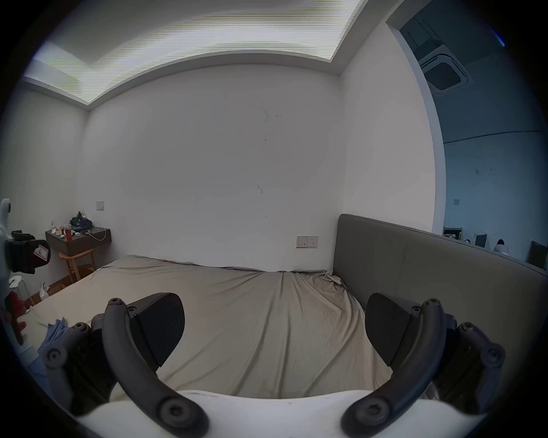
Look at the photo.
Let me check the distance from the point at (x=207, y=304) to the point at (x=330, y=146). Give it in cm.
Approximately 141.4 centimeters
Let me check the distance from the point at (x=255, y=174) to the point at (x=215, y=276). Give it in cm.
Approximately 81.7 centimeters
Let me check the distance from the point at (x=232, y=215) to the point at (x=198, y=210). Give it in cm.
Approximately 28.5 centimeters
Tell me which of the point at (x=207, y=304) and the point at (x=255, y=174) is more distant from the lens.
The point at (x=255, y=174)
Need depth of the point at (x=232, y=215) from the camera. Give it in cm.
Approximately 122.1 centimeters
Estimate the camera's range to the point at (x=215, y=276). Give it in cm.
Approximately 110.7 centimeters
